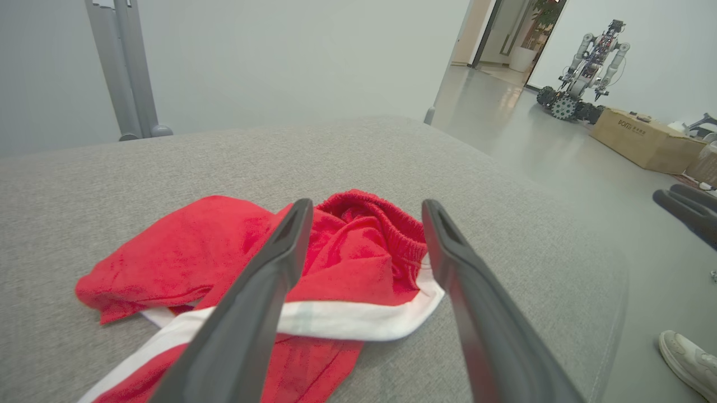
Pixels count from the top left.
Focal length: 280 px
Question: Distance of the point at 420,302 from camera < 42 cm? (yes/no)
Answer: yes

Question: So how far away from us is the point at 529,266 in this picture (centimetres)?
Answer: 26.5

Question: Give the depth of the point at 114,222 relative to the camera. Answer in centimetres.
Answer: 19.1

